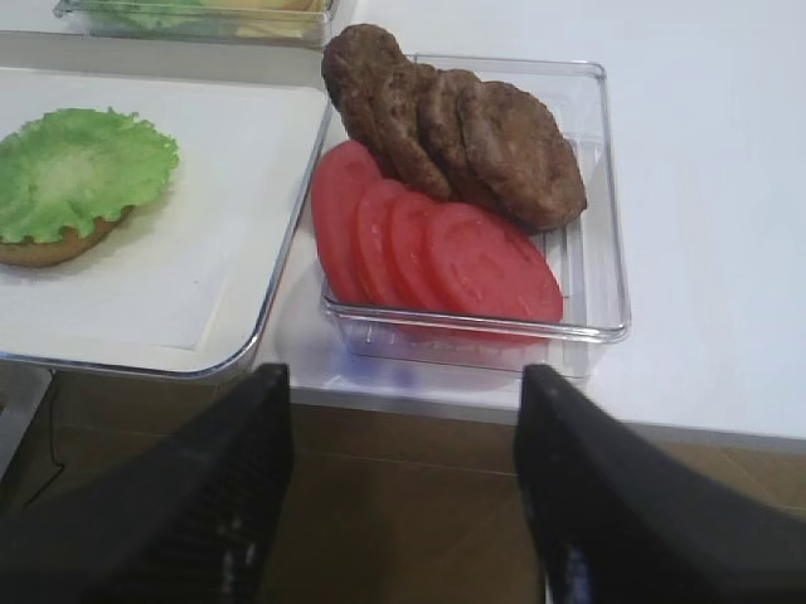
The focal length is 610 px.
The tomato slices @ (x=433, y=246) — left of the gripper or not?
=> no
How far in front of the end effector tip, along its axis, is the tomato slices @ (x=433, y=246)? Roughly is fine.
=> 16 centimetres
